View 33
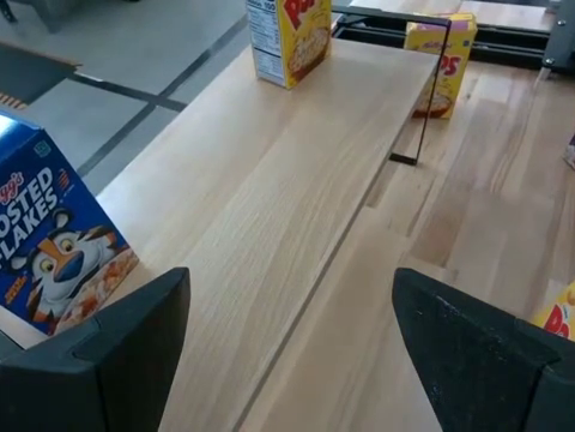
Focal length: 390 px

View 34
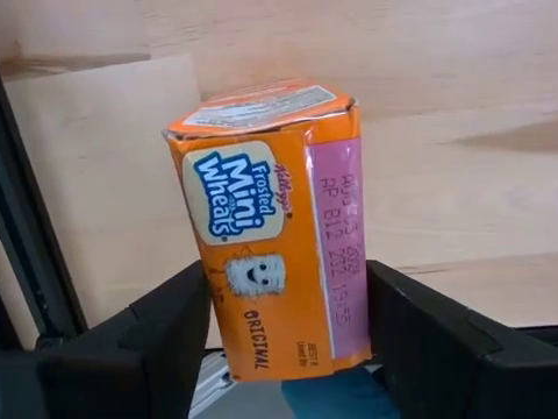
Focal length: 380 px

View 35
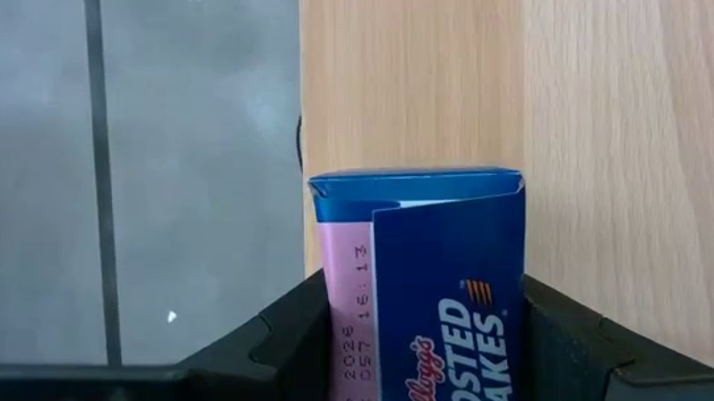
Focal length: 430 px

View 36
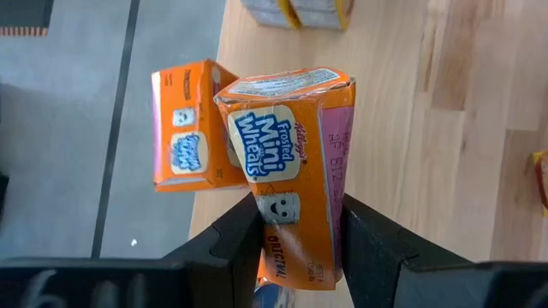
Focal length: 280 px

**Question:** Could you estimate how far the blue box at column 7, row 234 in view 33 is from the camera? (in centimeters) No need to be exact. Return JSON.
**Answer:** {"answer_cm": 18}

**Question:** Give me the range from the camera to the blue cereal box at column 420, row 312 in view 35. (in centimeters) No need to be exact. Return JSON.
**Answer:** {"answer_cm": 7}

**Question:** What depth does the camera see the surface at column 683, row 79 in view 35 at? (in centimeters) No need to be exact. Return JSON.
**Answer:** {"answer_cm": 16}

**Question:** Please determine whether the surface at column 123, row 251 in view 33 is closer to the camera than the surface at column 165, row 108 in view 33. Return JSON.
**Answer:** {"answer": true}

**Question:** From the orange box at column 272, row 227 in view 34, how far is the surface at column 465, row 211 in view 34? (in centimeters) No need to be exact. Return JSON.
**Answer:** {"answer_cm": 18}

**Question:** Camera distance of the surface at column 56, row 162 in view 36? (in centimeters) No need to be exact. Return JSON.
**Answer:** {"answer_cm": 187}

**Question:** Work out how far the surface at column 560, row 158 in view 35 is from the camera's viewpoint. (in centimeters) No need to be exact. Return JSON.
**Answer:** {"answer_cm": 17}

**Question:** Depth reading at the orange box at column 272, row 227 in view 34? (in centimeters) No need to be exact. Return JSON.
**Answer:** {"answer_cm": 8}

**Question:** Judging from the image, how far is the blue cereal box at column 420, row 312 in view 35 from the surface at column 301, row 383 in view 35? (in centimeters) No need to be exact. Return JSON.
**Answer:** {"answer_cm": 2}

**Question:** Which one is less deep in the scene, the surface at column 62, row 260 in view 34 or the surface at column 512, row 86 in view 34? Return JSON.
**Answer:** {"answer": "surface at column 512, row 86 in view 34"}

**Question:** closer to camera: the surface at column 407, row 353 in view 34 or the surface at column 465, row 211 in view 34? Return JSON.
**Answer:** {"answer": "surface at column 407, row 353 in view 34"}

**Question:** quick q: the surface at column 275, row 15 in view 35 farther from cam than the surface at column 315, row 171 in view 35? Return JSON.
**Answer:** {"answer": true}

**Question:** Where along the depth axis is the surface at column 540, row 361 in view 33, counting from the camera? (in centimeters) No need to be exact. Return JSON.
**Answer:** {"answer_cm": 6}

